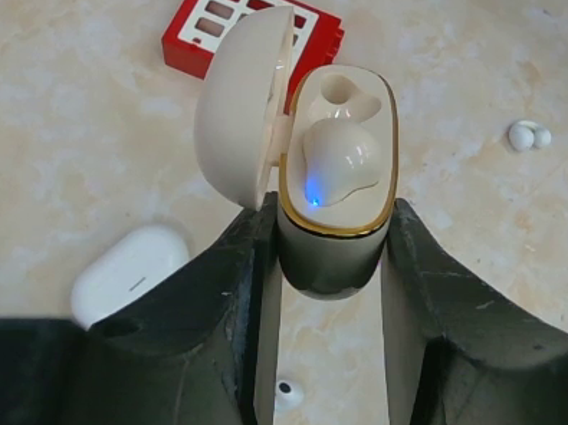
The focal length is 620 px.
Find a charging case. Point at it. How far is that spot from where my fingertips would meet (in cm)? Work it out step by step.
Where the fingertips would meet: pixel (329, 214), depth ≈ 14.9 cm
Charging case: pixel (331, 257), depth ≈ 11.6 cm
Ahead = object depth − fingertip depth = 11.6 − 14.9 = -3.3 cm
Right of the fingertips ≈ 0.0 cm
Down from the fingertips ≈ 0.4 cm
Total distance = √(ahead² + right² + down²) = √((-3.3)² + 0.0² + 0.4²) = 3.3 cm
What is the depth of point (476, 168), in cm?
41.1
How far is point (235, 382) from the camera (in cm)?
7.7
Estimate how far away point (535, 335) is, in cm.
7.7
